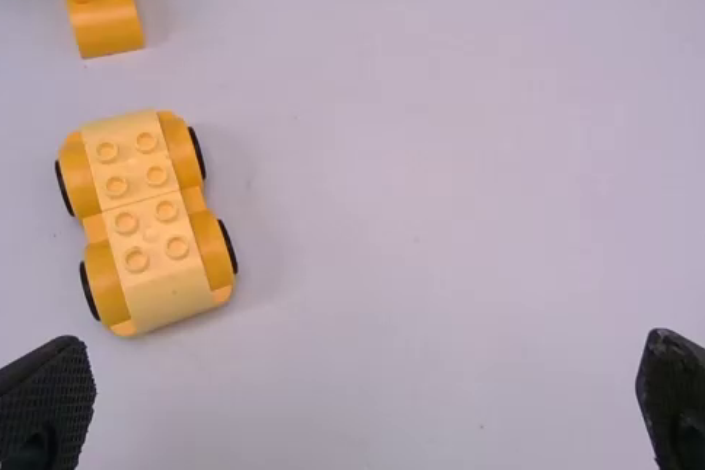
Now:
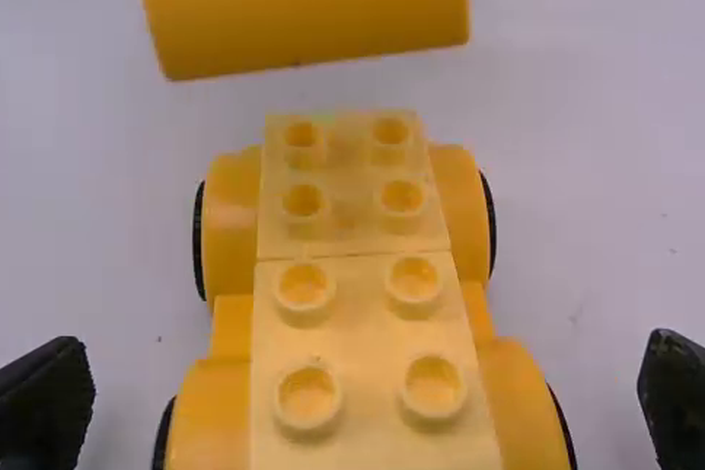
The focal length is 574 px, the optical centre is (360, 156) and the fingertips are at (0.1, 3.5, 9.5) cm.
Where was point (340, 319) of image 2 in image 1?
[140, 229]
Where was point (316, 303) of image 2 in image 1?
[130, 226]
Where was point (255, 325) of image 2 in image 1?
[109, 238]
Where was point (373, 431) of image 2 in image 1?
[159, 263]
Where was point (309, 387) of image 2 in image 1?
[135, 255]
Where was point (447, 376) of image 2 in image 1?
[182, 240]
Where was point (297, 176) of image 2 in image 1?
[109, 172]
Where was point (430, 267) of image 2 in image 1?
[170, 202]
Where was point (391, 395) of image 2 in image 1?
[163, 251]
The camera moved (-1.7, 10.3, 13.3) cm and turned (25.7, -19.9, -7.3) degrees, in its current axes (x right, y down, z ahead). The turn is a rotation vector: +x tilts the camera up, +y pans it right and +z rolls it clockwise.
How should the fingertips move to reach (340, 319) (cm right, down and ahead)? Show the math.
Match in image 1: (140, 229)
Lens distortion: small
With the camera's turn undone = (140, 229) rotated by (-25.7, 19.9, 7.3) degrees = (309, 491)
Shift in y = 491 − 319 = 172 px
Pixels from centre = 491 − 156 = 335 px
Depth = (focal length × move down − pixels from centre × move ahead) / shift = (574 × 10.3 − 335 × 13.3) / 172 = (5912.2 − 4455.5) / 172 = 1456.7 / 172 = 8.5 cm
Right of the camera = (x − centre x) × depth / focal length = (340 − 360) × 8.5 / 574 = -0.3 cm
Down from the camera = (y − centre y) × depth / focal length = (319 − 156) × 8.5 / 574 = 2.4 cm
Offset = (right, down, depth) − fingertips = (-0.3, 2.4, 8.5) − (0.1, 3.5, 9.5) = (-0.4, -1.1, -1.0) cm
If I closed now, would that point be between the fingertips? maybe
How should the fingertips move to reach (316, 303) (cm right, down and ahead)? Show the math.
Match in image 1: (130, 226)
Lens distortion: small
With the camera's turn undone = (130, 226) rotated by (-25.7, 19.9, 7.3) degrees = (300, 485)
Shift in y = 485 − 303 = 182 px
Pixels from centre = 485 − 156 = 329 px
Depth = (focal length × move down − pixels from centre × move ahead) / shift = (574 × 10.3 − 329 × 13.3) / 182 = (5912.2 − 4375.7) / 182 = 1536.5 / 182 = 8.4 cm
Right of the camera = (x − centre x) × depth / focal length = (316 − 360) × 8.4 / 574 = -0.6 cm
Down from the camera = (y − centre y) × depth / focal length = (303 − 156) × 8.4 / 574 = 2.2 cm
Offset = (right, down, depth) − fingertips = (-0.6, 2.2, 8.4) − (0.1, 3.5, 9.5) = (-0.7, -1.3, -1.1) cm
If I closed now, would that point be between the fingertips? maybe
